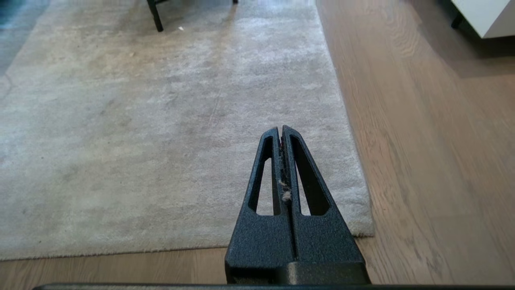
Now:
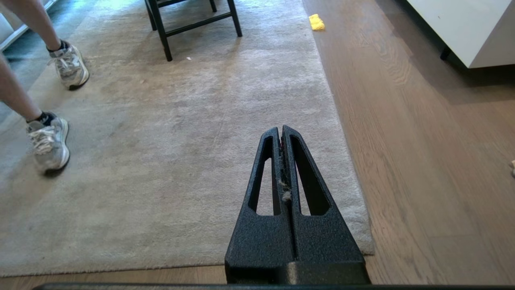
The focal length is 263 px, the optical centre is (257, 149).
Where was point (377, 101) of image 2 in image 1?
[382, 75]
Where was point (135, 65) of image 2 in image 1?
[124, 36]
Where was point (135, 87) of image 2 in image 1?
[125, 61]
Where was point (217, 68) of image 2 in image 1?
[211, 39]
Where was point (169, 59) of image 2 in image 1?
[159, 29]
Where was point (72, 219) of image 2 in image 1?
[66, 202]
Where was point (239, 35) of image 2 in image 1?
[235, 2]
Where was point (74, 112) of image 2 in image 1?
[61, 88]
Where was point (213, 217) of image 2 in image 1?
[210, 199]
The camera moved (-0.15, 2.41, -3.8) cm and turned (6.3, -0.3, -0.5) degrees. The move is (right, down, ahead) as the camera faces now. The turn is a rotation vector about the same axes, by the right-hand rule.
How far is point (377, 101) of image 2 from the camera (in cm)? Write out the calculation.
Same point in image 1: (382, 75)
Lens distortion: small
With the camera's turn undone = (382, 75) rotated by (-6.3, 0.3, 0.5) degrees = (381, 106)
Disparity in y = 106 - 101 = 5 px, too small to triangulate
Estimated depth: about 101.8 cm
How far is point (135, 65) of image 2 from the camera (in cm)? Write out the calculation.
Same point in image 1: (124, 36)
Lens distortion: small
With the camera's turn undone = (124, 36) rotated by (-6.3, 0.3, 0.5) degrees = (132, 68)
Disparity in x = 132 - 135 = -3 px, too small to triangulate
Estimated depth: about 131.0 cm
